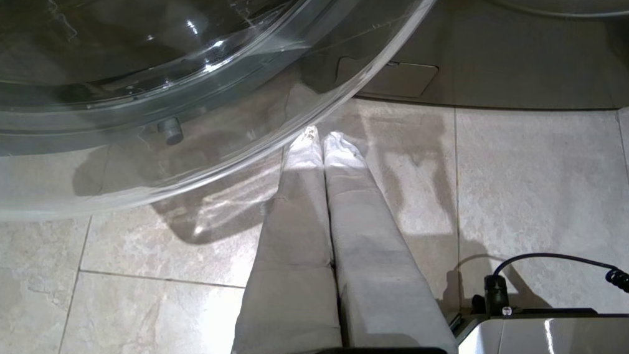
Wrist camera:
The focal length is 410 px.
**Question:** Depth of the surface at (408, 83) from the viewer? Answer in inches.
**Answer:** 29.8

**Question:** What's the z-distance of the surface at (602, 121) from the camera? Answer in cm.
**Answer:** 87.0

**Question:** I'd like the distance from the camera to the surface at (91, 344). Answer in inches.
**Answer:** 25.7

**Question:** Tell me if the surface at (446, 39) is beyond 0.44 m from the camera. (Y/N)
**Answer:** Y

